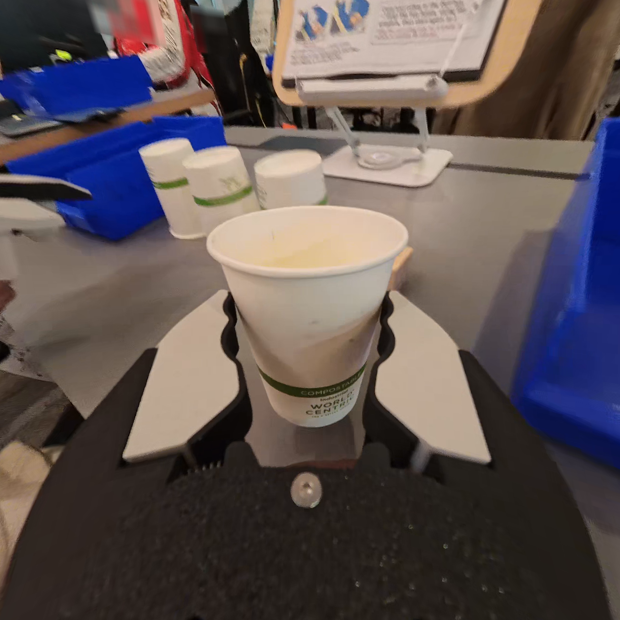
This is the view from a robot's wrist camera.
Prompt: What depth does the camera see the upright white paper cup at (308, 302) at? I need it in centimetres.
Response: roughly 9.4 cm

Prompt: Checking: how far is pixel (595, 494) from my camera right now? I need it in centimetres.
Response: roughly 14.1 cm

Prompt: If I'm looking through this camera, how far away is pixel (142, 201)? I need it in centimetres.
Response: roughly 41.0 cm

